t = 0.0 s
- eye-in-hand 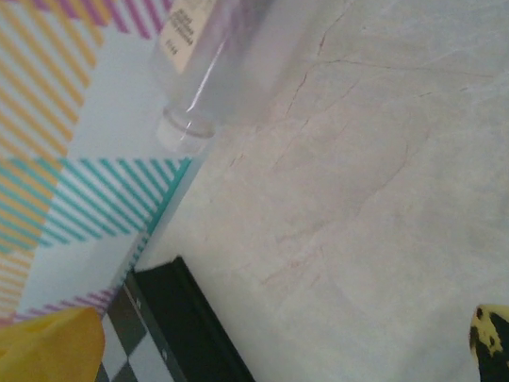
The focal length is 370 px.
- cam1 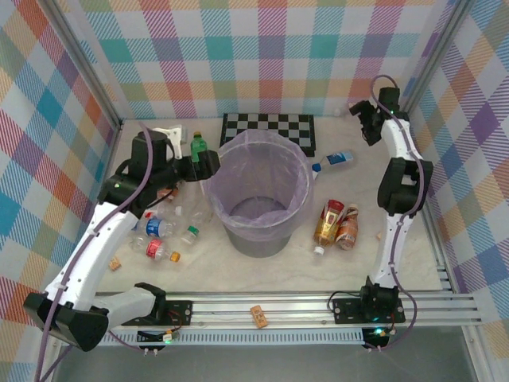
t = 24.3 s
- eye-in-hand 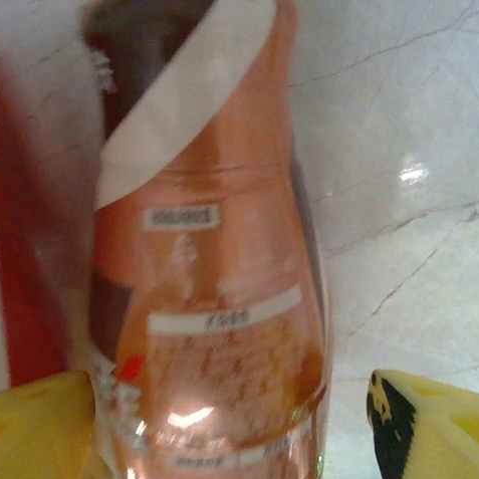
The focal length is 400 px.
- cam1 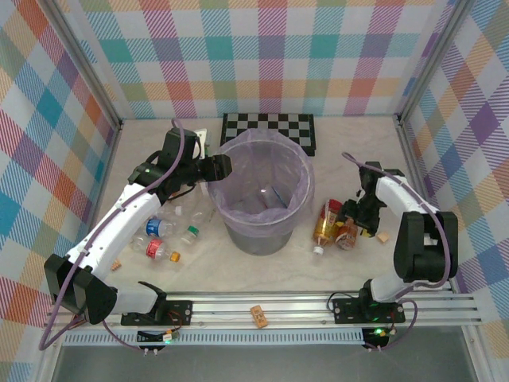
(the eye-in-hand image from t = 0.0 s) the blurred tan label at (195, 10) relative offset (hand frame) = left: 0.04 meters, then up: 0.07 meters, then forward: 0.12 meters
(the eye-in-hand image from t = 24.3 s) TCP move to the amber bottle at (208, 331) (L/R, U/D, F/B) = left: 0.00 meters, then up: 0.03 meters, then back: 0.01 meters
